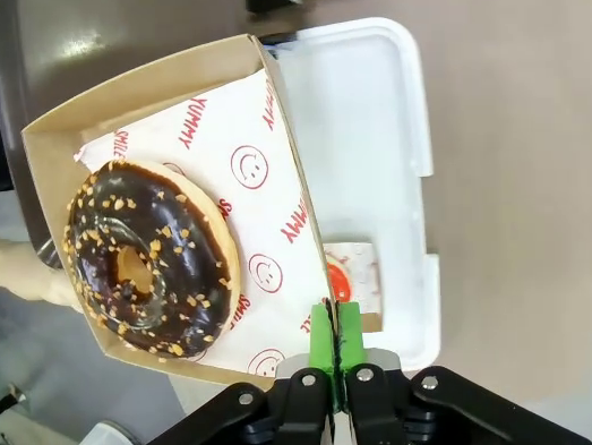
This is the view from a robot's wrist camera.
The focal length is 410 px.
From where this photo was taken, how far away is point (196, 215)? It's about 15.5 centimetres away.
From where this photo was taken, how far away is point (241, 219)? It's about 17.0 centimetres away.
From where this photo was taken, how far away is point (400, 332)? It's about 54.0 centimetres away.
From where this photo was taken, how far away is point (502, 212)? It's about 45.4 centimetres away.
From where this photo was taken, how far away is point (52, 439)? It's about 316.8 centimetres away.
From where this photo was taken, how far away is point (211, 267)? It's about 15.6 centimetres away.
